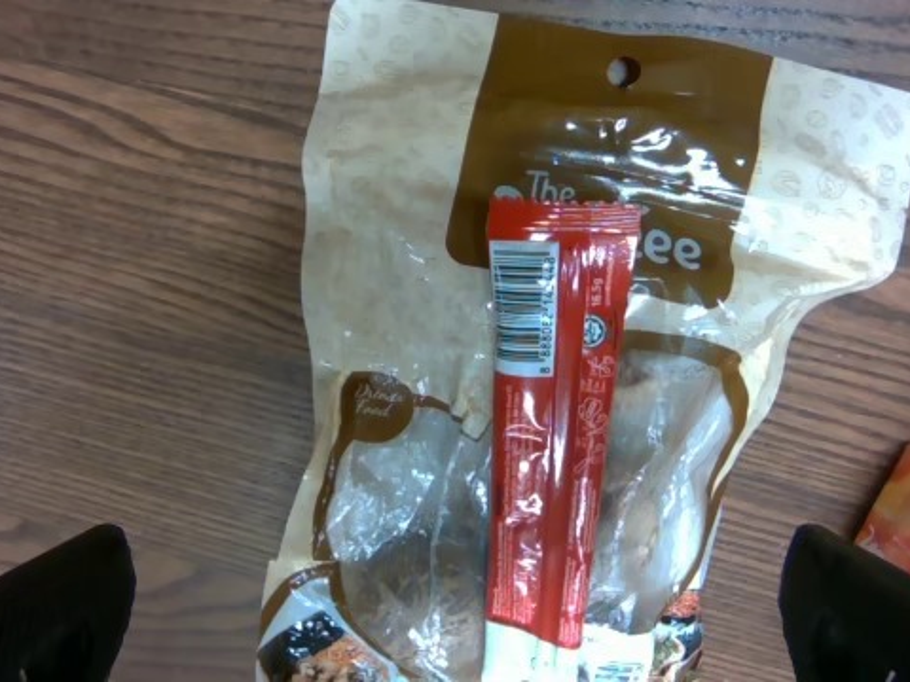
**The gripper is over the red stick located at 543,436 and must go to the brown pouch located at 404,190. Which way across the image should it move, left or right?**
left

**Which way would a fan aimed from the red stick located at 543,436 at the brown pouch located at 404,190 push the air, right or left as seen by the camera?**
left

